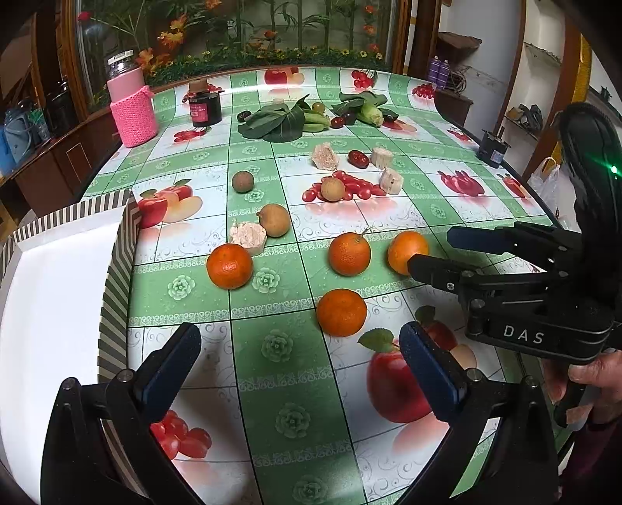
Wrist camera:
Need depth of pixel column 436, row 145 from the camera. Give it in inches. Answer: about 14 in
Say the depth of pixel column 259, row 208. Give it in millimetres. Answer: about 222 mm
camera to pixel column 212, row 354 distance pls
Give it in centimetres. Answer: about 14 cm
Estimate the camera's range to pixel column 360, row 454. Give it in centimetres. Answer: about 10 cm
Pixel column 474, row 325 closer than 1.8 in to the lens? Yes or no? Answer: no
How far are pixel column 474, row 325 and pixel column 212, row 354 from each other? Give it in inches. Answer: about 6 in
